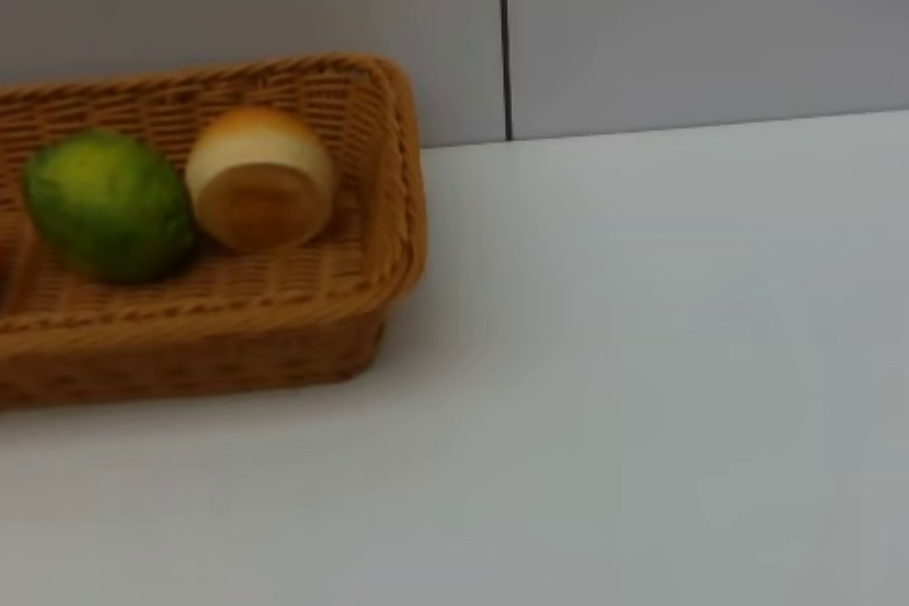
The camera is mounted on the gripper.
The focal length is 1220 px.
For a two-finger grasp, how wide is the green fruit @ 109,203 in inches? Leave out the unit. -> 2.6
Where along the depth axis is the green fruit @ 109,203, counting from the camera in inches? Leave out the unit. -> 21.8
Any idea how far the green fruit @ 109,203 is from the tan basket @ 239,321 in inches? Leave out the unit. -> 4.4
